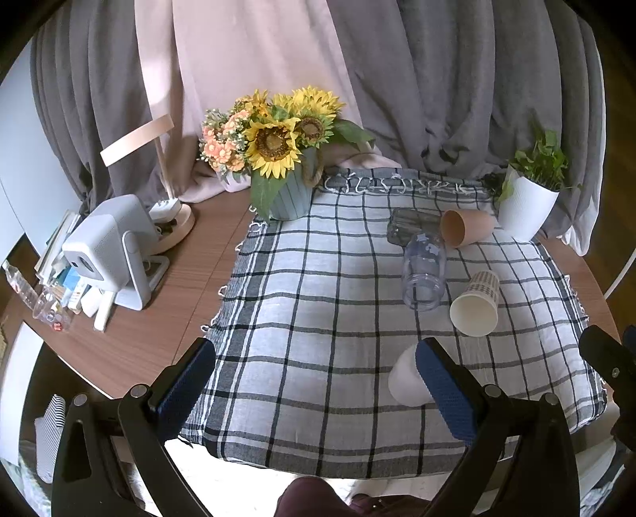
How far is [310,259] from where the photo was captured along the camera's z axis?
0.433 meters

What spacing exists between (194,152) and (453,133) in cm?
70.3

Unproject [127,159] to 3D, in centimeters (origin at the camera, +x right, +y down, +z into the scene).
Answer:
(-60.6, -35.7, 55.3)

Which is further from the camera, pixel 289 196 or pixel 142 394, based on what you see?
pixel 289 196

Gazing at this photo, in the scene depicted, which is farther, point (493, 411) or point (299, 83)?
point (299, 83)

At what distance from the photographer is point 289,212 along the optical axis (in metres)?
0.503

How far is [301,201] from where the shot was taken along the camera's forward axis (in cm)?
49.2

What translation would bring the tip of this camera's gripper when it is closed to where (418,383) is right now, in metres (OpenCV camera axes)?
(0.106, 0.081, 0.085)

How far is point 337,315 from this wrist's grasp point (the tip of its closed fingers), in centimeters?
22.4

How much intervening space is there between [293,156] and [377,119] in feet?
1.142

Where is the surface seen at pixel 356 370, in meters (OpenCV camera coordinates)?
(0.053, 0.127, 0.291)

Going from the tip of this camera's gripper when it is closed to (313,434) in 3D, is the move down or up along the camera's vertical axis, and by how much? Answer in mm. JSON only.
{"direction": "down", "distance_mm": 156}

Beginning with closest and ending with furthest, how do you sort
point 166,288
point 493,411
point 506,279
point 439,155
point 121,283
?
1. point 493,411
2. point 121,283
3. point 506,279
4. point 166,288
5. point 439,155

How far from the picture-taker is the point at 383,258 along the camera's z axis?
0.420 meters

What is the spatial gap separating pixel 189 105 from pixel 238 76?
206 millimetres

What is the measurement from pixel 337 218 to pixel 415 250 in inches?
8.45

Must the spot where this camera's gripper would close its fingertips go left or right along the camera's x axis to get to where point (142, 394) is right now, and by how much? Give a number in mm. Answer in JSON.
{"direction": "left", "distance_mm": 59}

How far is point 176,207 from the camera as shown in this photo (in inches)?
21.56

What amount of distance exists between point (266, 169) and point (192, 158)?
0.423 m

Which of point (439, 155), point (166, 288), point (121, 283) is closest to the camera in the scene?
point (121, 283)

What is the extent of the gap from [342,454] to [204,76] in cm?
71.2

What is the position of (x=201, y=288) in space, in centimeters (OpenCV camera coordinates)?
(-20.9, 3.4, 41.3)

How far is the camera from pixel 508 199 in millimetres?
405

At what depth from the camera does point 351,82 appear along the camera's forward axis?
46.7cm

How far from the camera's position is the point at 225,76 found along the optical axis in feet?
1.251

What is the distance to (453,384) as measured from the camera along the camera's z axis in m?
0.069

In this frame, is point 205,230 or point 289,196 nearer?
point 289,196
